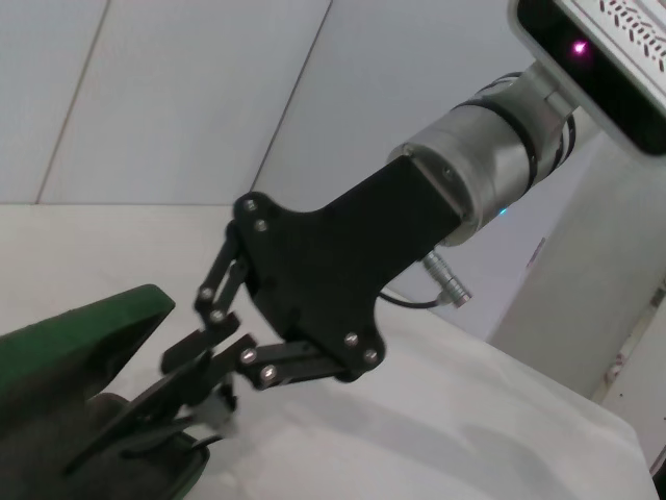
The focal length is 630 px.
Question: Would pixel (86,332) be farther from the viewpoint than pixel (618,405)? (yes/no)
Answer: No.

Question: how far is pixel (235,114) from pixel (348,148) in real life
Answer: About 16.5 cm.

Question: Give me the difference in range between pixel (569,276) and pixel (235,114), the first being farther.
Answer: About 88.6 cm.

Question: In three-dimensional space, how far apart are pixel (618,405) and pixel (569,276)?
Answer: About 41.0 cm.

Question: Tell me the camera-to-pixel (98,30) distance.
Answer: About 51.5 cm.

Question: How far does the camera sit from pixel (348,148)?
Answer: About 85.7 cm.

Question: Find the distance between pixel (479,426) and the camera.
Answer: About 54.7 cm.

